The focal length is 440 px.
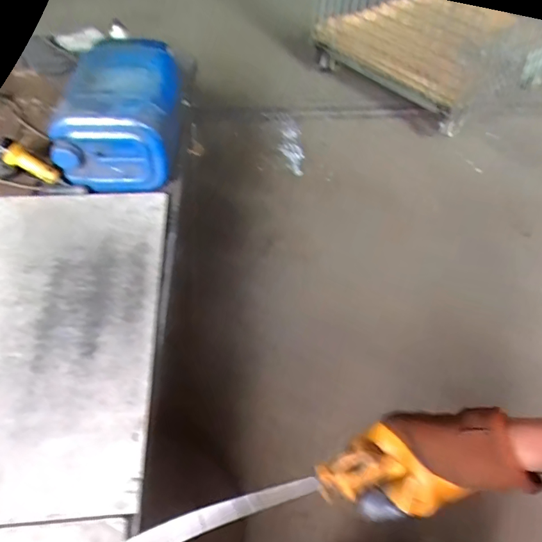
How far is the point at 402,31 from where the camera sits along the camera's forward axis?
1598 mm

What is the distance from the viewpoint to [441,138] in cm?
216.4

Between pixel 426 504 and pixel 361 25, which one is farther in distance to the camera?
pixel 361 25

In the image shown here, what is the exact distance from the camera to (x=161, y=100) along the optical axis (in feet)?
3.661

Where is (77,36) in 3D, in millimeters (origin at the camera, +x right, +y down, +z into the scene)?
(-726, -878, 1657)

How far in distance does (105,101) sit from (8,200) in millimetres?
393

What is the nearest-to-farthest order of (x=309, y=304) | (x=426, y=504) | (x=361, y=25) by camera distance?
(x=426, y=504) → (x=309, y=304) → (x=361, y=25)

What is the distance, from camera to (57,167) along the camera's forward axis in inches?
47.11

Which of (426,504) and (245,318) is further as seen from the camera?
(245,318)

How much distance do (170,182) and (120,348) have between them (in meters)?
0.528

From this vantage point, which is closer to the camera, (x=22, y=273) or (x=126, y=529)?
(x=126, y=529)

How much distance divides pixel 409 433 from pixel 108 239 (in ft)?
3.081

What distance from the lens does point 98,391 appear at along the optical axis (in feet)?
2.811

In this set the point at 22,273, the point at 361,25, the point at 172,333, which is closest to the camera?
the point at 22,273

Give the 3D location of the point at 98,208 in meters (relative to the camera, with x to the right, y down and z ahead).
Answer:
(-0.446, -0.162, 1.147)

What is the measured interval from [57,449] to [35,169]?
0.760 m

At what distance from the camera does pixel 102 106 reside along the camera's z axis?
107.7cm

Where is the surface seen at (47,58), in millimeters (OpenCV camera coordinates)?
(-785, -744, 1549)

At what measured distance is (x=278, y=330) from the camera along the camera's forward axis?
1.457 metres

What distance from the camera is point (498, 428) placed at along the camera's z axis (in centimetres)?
34.3

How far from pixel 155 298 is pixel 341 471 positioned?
2.331 feet

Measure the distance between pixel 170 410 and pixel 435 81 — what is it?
5.490 feet

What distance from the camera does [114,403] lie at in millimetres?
847
